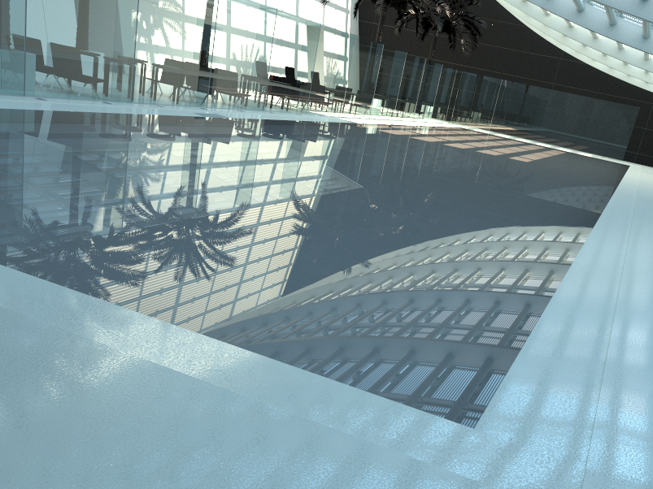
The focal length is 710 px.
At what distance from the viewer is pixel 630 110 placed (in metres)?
36.1

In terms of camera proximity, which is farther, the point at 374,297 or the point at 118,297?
the point at 374,297

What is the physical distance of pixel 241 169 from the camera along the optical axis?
10.2 metres

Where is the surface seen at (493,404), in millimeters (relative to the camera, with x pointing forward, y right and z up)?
(3790, 918, -872)

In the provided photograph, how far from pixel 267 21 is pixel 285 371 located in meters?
17.4

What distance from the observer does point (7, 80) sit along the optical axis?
41.6 ft

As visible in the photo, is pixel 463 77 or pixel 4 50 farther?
pixel 463 77

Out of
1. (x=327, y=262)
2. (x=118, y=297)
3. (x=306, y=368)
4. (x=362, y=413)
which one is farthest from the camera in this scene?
(x=327, y=262)

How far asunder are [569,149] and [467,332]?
34981mm

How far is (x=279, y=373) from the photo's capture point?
3679 mm

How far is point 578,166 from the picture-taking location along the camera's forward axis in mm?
25835

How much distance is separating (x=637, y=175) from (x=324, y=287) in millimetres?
25756

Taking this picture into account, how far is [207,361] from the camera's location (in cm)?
365

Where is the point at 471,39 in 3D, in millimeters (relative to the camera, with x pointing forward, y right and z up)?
(40125, 7839, 10903)

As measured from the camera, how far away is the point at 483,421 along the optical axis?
3.55m

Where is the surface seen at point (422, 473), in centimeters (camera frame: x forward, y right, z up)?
(284, 40, -95)

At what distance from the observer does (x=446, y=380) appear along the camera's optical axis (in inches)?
158

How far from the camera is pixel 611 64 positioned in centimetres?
3139

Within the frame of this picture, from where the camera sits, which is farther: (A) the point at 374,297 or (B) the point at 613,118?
(B) the point at 613,118

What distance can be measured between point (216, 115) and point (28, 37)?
4.89 meters

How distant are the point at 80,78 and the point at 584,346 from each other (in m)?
11.8

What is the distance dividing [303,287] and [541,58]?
3679 centimetres

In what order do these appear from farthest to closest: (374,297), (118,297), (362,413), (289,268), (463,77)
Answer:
(463,77) > (289,268) > (374,297) > (118,297) > (362,413)
